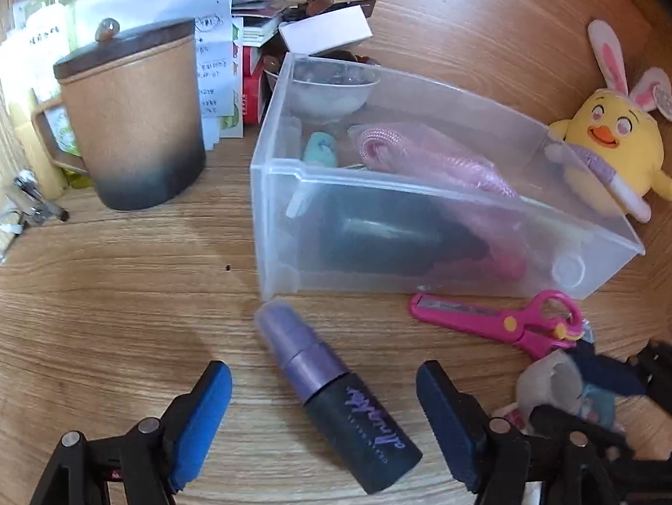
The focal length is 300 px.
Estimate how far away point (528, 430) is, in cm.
10.8
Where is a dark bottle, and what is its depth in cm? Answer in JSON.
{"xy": [344, 411], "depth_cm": 9.8}
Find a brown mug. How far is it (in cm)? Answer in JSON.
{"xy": [129, 87], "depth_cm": 9.9}
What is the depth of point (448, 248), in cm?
12.5
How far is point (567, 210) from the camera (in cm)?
19.8
